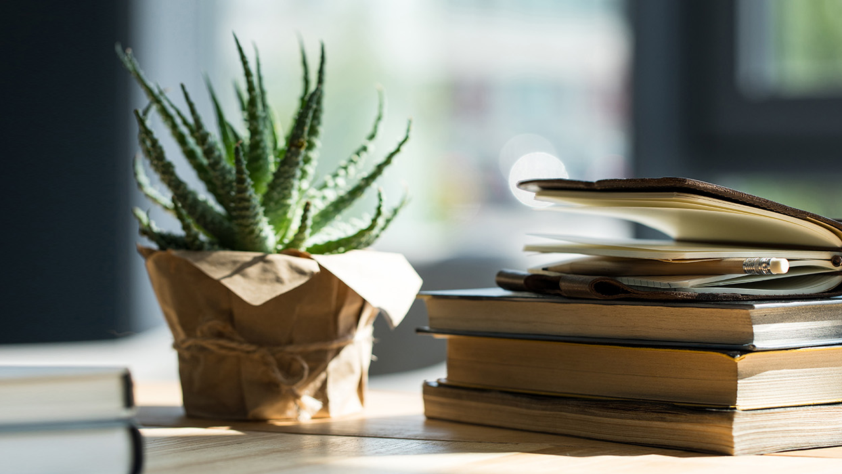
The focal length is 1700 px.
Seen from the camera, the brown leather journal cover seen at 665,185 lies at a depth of 64 centimeters.
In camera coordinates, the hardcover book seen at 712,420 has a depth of 62 centimeters.
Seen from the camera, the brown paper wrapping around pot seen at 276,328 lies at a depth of 71 centimeters.
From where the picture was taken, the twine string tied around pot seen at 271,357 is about 71 centimeters away.
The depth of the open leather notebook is 68 centimeters.
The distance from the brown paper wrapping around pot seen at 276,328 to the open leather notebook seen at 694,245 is 18 centimeters.
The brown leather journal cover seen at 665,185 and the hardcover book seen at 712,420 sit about 9 centimeters from each other.
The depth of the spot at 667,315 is 64 centimeters.
